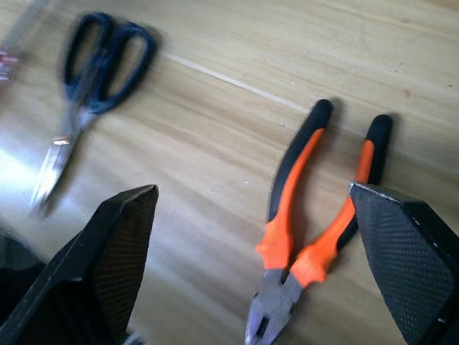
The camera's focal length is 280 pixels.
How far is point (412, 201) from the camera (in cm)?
7.4
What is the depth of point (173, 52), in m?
0.214
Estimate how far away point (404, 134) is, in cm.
16.2
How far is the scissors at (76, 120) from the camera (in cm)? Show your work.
Physical span ≈ 16.8 cm
Endpoints: (33, 207), (125, 23)
Span in the image = sqrt((125 - 33)^2 + (207 - 23)^2) = 206 px
Distance from the camera = focal length * physical span / span in the image = 280 * 16.8 / 206 = 22.8 cm
